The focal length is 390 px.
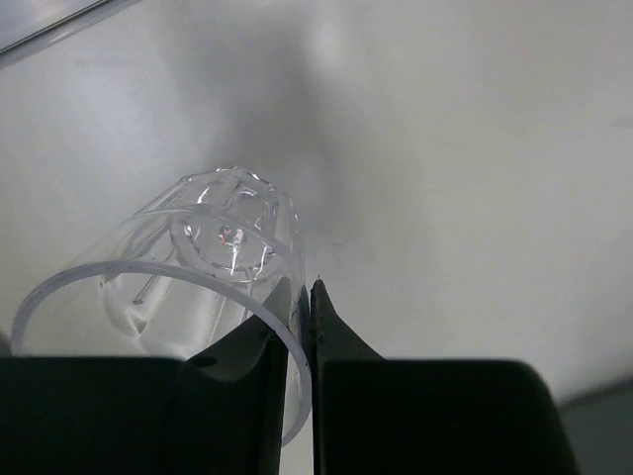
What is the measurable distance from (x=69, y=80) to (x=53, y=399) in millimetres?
210

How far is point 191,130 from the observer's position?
0.207 m

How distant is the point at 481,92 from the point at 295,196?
11.8cm

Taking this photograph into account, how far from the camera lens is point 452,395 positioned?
0.032 meters

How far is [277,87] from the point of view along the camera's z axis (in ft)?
0.660

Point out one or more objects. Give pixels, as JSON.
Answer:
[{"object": "clear glass cup", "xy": [199, 257]}]

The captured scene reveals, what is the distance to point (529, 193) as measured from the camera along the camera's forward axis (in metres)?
0.242

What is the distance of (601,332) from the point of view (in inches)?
12.03

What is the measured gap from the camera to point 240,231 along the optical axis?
0.730 ft

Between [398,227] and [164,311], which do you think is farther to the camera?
[398,227]

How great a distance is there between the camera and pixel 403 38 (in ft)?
0.641

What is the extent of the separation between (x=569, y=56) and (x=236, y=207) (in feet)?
0.652

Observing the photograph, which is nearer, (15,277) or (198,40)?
(198,40)

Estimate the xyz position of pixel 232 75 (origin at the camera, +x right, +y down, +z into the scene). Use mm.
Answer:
(-43, -84, 197)

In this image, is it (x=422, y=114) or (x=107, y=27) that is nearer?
(x=107, y=27)

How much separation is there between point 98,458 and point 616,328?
1.240 feet

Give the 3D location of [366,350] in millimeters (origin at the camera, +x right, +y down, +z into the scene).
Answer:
(11, 23, 83)

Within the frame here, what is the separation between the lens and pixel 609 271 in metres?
0.277
